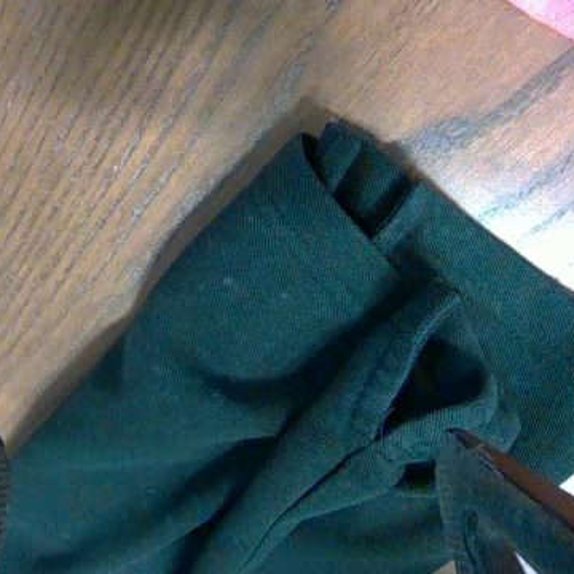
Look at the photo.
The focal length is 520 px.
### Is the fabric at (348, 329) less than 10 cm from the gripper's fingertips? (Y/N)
Y

